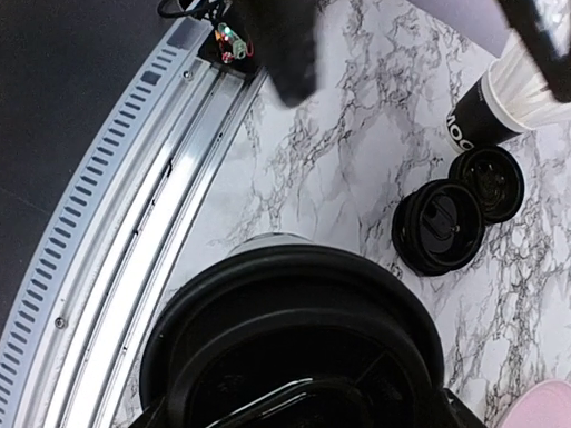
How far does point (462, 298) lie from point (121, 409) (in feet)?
1.191

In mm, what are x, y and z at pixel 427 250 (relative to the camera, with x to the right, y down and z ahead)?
(132, 34, 339)

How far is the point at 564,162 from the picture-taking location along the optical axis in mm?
498

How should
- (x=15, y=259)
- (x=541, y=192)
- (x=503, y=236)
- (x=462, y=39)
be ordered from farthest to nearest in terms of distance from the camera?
(x=462, y=39) → (x=541, y=192) → (x=503, y=236) → (x=15, y=259)

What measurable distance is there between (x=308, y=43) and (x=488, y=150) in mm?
393

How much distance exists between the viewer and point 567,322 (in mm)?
419

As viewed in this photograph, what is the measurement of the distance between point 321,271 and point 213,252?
0.856ft

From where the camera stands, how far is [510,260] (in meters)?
0.418

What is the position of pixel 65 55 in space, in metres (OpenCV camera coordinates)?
(-0.247, -0.178, 0.357)

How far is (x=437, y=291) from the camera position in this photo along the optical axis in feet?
1.253

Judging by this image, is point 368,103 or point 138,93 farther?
point 368,103

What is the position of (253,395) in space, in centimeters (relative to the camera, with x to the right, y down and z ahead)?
(-0.8, 4.2, 8.3)

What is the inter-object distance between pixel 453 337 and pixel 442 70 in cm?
34.8

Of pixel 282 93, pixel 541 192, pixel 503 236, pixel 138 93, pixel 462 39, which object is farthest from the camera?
pixel 462 39

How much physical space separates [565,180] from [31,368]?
72.5 cm

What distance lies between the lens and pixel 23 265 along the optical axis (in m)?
0.297

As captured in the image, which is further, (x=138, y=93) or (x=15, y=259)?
(x=138, y=93)

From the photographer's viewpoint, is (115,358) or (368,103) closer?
(115,358)

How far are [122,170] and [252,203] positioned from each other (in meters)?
0.128

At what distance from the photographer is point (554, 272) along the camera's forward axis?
1.421 feet

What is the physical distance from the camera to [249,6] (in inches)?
2.90

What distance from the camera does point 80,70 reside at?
0.357 meters

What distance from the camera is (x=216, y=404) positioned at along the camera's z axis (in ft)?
0.267
